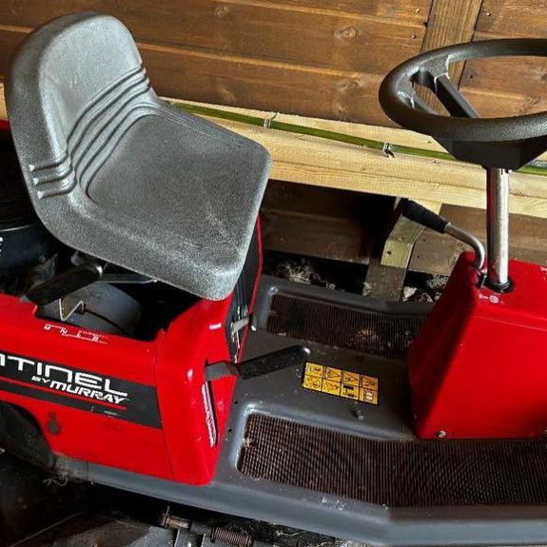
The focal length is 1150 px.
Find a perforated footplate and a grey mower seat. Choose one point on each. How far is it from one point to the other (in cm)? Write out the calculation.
Perforated footplate: pixel (411, 466), depth ≈ 168.6 cm
Grey mower seat: pixel (130, 161), depth ≈ 157.4 cm
Offset in the image plane ≈ 59.1 cm
Depth offset = 168.6 - 157.4 = 11.2 cm
Distance = sqrt(offset in the image plane^2 + depth offset^2) = sqrt(59.1^2 + 11.2^2) = 60.2 cm
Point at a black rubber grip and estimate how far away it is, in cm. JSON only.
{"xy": [65, 283], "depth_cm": 145.6}
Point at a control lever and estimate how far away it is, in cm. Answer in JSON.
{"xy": [260, 364], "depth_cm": 148.4}
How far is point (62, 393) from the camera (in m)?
1.533
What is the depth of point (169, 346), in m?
1.489
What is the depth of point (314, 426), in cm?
173.4
